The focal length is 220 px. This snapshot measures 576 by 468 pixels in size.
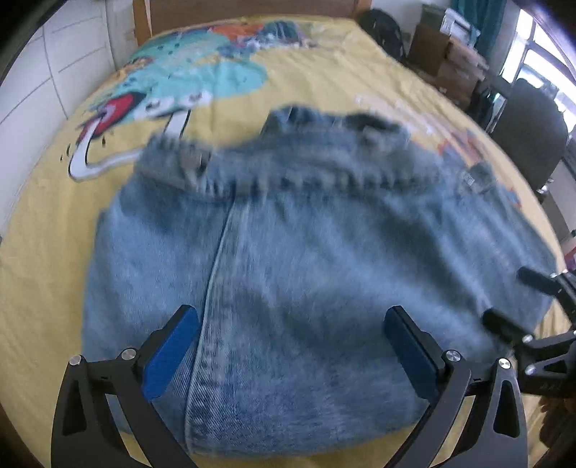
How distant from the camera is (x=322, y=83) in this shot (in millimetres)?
346

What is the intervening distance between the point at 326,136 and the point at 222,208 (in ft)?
0.381

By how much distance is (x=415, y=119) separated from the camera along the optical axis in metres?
0.315

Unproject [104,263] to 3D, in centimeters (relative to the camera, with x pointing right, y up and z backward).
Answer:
(-13.2, -1.5, -11.7)

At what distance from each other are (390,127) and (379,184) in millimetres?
110

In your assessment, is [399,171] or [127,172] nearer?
[399,171]

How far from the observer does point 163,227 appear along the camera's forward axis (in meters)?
0.145

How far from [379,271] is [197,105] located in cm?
34.0

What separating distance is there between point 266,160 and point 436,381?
18.7 cm

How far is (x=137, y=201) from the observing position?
14.3 cm

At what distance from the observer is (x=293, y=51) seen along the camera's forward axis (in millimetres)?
513

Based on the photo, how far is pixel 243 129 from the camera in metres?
0.241

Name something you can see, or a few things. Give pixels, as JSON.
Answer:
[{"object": "yellow bedsheet", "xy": [43, 251]}]

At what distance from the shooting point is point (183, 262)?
13.8 cm

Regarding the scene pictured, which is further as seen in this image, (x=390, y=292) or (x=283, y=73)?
(x=283, y=73)

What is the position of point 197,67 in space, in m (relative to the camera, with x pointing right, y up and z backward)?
(-0.246, 0.471, -0.417)

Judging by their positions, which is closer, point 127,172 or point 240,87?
point 127,172

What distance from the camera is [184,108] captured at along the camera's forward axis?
275 mm
